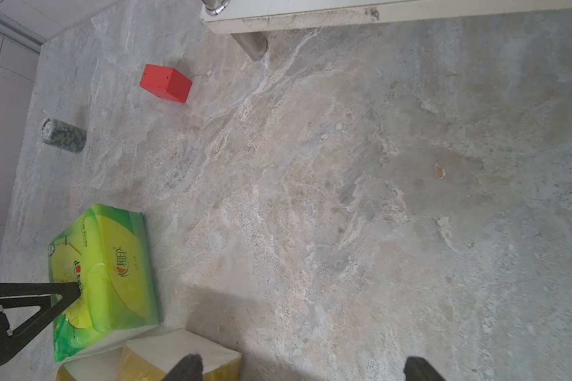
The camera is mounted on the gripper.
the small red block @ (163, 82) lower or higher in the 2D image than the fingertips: higher
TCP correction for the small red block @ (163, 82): 17.4 cm to the left / 6.5 cm up
